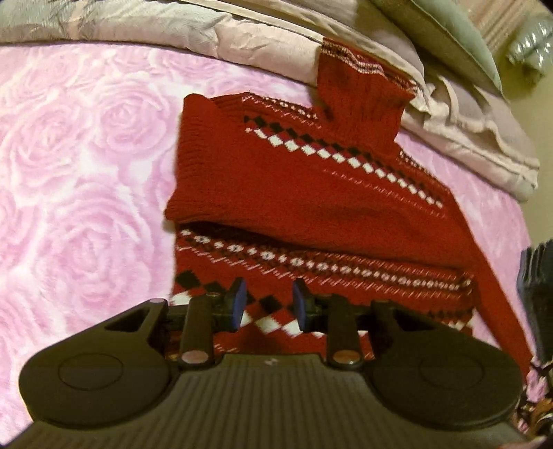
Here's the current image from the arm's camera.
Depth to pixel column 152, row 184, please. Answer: 219 mm
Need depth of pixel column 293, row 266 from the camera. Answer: 227 mm
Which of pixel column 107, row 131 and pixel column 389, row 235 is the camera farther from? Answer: Pixel column 389, row 235
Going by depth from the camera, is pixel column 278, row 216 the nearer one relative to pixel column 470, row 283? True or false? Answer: True
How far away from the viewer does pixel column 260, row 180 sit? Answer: 254 mm
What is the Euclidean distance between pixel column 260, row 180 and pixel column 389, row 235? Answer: 156 mm
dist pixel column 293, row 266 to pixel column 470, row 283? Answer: 276 mm
